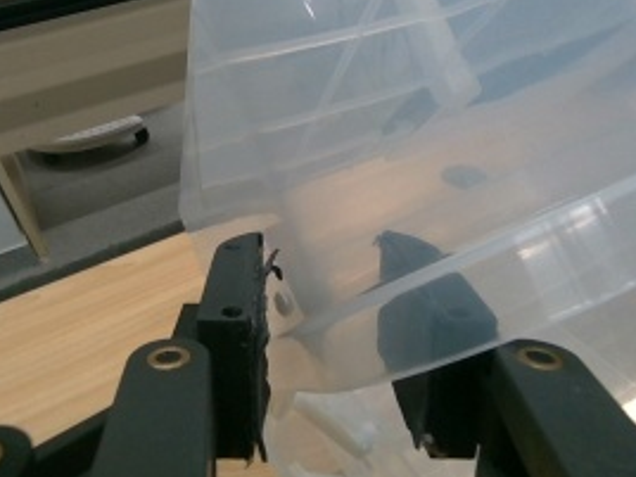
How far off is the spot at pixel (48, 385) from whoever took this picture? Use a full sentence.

From the lens, the spot at pixel (48, 385) is about 0.36 metres away.

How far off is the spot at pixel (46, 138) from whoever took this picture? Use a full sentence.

From the lens, the spot at pixel (46, 138) is about 1.27 metres away.

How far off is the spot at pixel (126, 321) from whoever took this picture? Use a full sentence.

From the lens, the spot at pixel (126, 321) is about 0.40 metres away.

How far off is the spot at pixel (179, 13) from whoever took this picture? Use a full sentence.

From the lens, the spot at pixel (179, 13) is about 1.31 metres away.

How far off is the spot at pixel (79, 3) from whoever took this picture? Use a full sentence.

From the lens, the spot at pixel (79, 3) is about 0.87 metres away.

